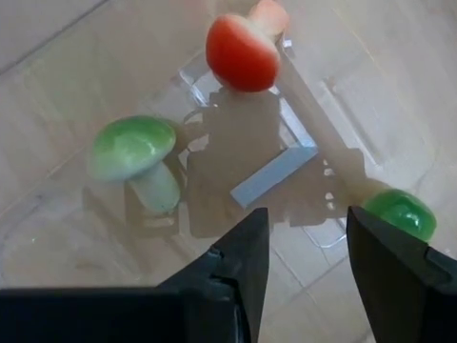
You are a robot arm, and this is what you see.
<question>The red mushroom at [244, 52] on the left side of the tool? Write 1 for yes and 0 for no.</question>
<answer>1</answer>
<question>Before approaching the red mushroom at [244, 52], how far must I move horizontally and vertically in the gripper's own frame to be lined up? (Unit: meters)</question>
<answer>To center the red mushroom at [244, 52] on the tool axis, the gripper moves 0.020 meters to the left and 0.056 meters up.</answer>
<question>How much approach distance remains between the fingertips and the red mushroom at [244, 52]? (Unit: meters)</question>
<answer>Close to 0.008 meters.</answer>
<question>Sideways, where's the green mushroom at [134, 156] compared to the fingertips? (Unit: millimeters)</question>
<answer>54 millimeters to the left to line up with the green mushroom at [134, 156].</answer>
